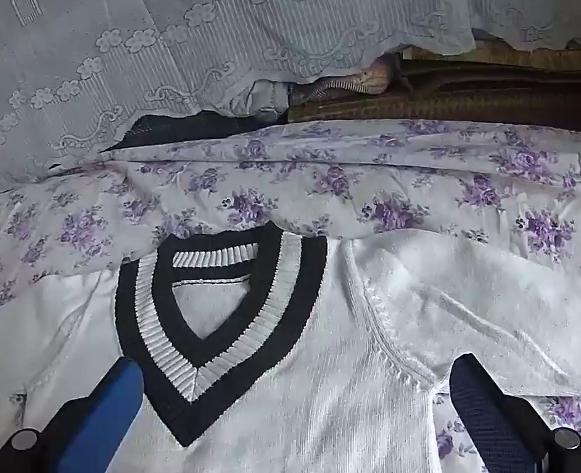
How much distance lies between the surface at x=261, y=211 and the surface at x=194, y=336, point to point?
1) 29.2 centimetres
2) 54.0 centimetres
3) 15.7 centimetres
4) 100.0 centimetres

3

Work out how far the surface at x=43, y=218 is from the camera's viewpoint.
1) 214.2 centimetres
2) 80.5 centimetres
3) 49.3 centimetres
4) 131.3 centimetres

3

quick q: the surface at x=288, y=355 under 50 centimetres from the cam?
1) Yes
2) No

1

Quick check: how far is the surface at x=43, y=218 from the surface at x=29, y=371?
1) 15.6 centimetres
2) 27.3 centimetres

2

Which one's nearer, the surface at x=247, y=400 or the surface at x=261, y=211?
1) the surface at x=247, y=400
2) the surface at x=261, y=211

1

